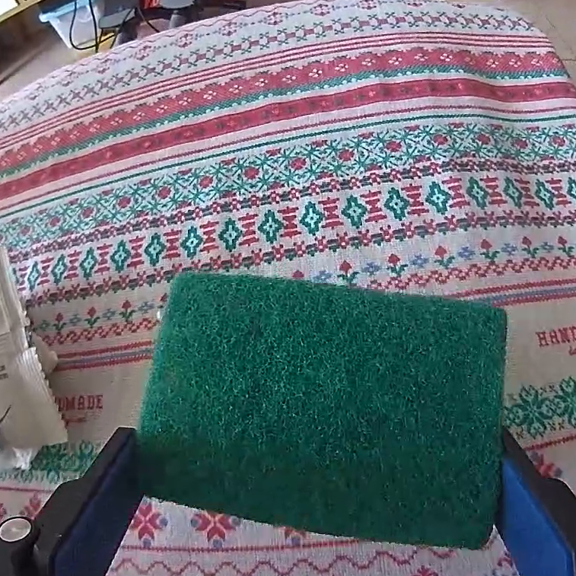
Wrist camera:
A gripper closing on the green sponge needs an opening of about 2.3 in.
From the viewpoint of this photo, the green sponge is 4.1 in away.
